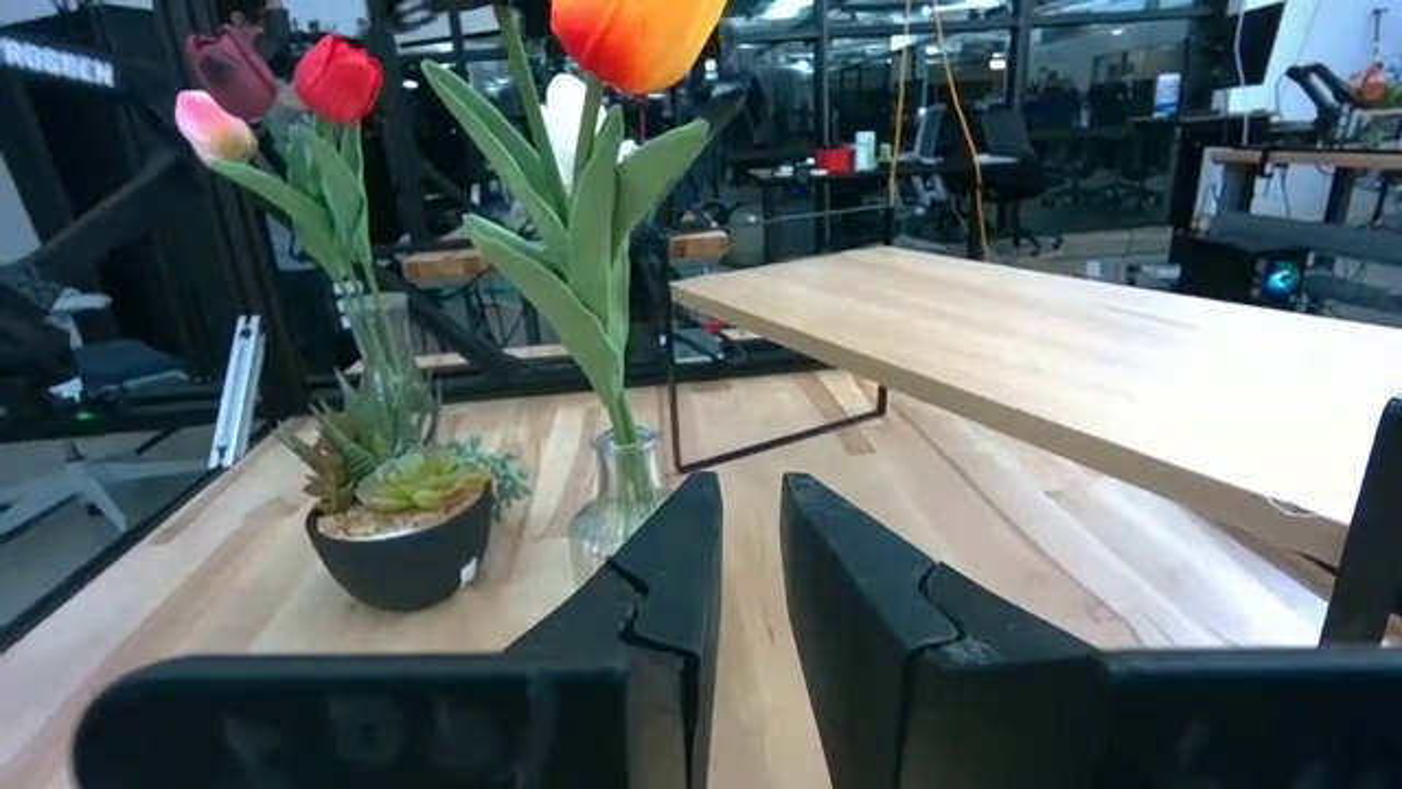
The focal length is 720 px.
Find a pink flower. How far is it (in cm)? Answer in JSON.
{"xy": [222, 139], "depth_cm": 39.3}
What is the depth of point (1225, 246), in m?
2.919
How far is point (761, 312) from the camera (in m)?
0.405
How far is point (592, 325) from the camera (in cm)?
22.9
